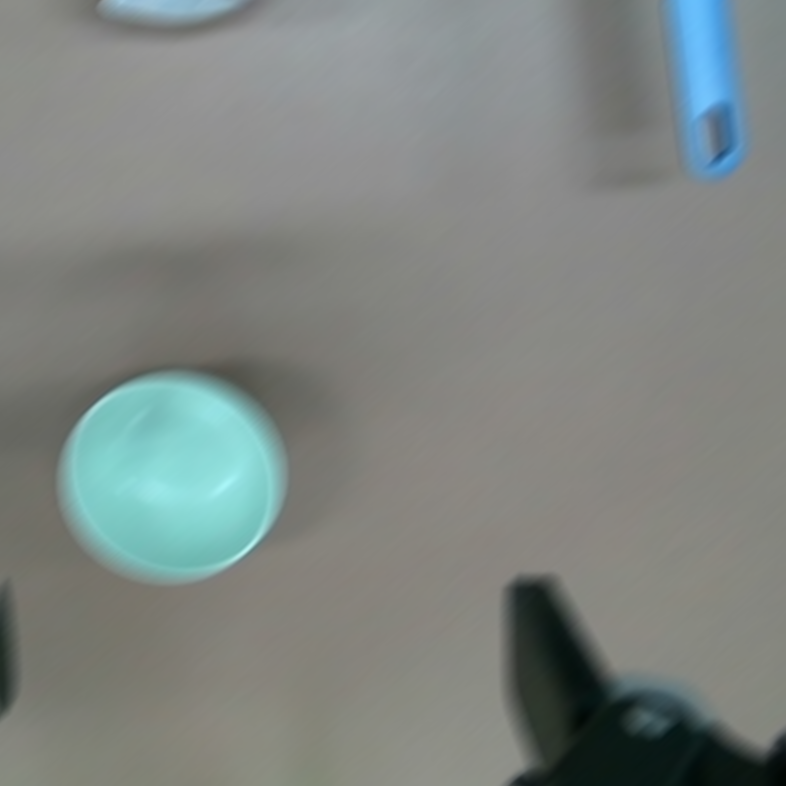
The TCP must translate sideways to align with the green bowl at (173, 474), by 82 mm to the left.
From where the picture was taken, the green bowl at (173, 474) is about 576 mm away.
